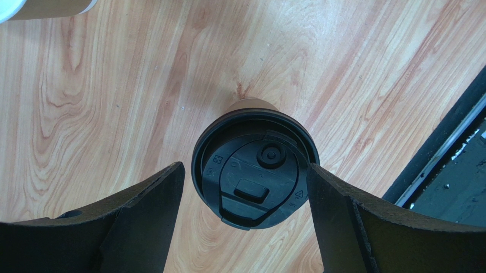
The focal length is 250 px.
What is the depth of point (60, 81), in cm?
23.4
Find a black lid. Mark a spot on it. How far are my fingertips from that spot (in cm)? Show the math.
Where the fingertips would meet: pixel (245, 170), depth ≈ 14.9 cm
Black lid: pixel (255, 151), depth ≈ 14.7 cm
Ahead = object depth - fingertip depth = 14.7 - 14.9 = -0.2 cm
Right of the fingertips ≈ 0.6 cm
Down from the fingertips ≈ -1.2 cm
Straight-line distance = sqrt(ahead^2 + right^2 + down^2) = sqrt((-0.2)^2 + 0.6^2 + (-1.2)^2) = 1.4 cm
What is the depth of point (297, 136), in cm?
15.5
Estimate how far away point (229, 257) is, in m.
0.33
